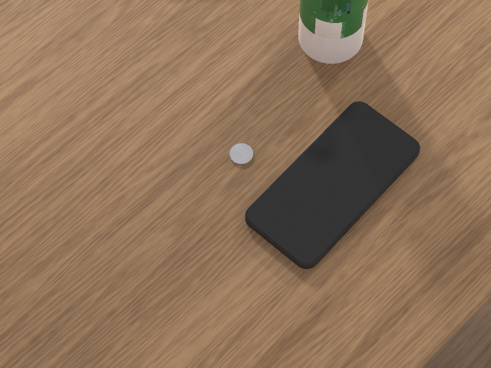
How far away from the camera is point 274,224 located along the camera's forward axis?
965mm

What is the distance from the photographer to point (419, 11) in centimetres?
107.0

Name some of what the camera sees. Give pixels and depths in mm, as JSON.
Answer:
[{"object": "coin", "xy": [241, 153], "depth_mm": 1003}]

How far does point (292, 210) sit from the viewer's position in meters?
0.97

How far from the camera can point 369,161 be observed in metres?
0.99

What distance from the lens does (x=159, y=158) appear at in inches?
39.54

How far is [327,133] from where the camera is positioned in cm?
100.4

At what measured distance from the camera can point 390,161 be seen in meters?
0.99

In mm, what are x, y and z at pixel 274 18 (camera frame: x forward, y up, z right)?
(1069, 155, 27)

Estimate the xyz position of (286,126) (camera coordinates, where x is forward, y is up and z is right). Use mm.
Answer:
(1017, 51, 36)

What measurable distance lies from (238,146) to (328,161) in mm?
81

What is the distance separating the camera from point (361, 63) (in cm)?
104.5

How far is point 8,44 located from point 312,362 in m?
0.41

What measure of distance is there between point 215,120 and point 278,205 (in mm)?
104

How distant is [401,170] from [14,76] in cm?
36.1
